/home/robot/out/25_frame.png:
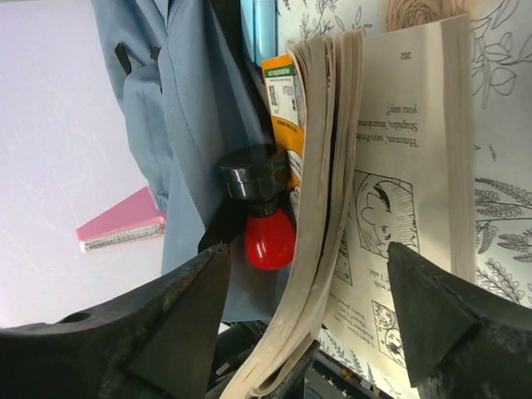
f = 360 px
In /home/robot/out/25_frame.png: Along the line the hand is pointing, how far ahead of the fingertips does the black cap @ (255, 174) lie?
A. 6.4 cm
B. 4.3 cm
A. 6.4 cm
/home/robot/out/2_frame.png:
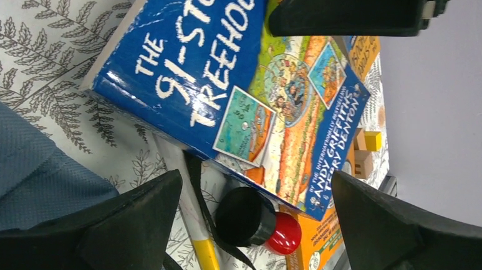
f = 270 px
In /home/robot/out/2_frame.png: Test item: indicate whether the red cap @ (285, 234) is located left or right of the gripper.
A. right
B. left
A. right
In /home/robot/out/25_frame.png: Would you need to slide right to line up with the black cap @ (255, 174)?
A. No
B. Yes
A. No
